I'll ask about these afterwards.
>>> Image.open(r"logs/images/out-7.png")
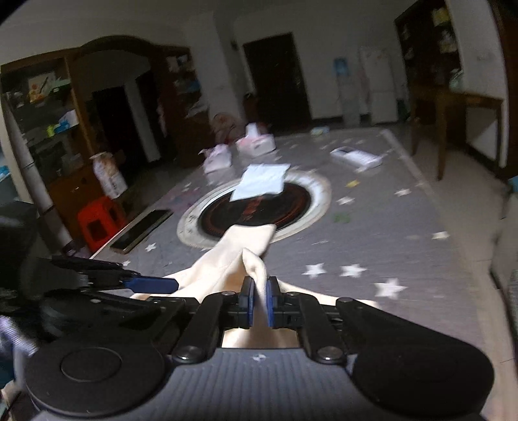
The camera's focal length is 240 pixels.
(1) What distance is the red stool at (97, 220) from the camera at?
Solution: 5.4 feet.
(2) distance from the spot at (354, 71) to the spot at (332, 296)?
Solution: 15.1 feet.
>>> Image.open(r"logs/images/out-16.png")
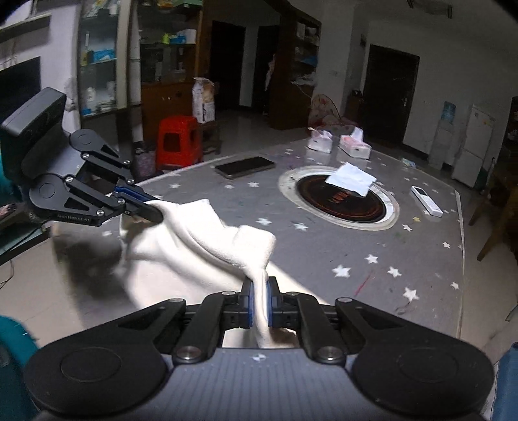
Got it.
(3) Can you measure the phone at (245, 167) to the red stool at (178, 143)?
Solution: 5.1 feet.
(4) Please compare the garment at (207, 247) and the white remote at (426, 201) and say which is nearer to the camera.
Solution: The garment.
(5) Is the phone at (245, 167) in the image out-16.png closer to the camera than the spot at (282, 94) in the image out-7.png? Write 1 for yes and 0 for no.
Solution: 1
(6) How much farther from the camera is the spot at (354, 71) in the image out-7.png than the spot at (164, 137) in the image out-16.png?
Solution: 5.2 feet.
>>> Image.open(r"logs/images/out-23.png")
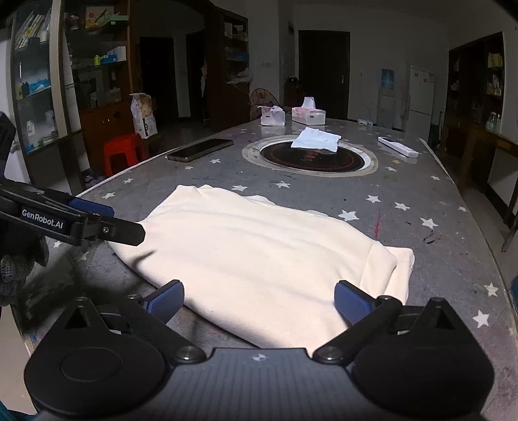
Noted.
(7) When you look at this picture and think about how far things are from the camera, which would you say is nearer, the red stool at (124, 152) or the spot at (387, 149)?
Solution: The spot at (387, 149).
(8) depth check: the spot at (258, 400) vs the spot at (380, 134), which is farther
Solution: The spot at (380, 134).
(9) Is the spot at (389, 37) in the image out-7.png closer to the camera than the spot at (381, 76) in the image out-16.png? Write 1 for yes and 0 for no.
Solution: 1
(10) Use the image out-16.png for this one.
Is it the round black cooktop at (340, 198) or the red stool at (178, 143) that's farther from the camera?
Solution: The red stool.
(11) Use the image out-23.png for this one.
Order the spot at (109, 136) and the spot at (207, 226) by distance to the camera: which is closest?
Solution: The spot at (207, 226).
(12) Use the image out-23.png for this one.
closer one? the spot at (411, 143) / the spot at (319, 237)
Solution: The spot at (319, 237).
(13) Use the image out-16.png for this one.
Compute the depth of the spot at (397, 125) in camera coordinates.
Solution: 12.3 feet.
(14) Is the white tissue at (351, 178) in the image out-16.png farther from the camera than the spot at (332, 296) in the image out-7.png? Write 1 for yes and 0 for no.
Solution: 1
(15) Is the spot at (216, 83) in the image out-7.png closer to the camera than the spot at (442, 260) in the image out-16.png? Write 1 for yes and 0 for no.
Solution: 0
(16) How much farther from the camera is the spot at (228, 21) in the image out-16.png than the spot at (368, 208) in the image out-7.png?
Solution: 9.9 feet.
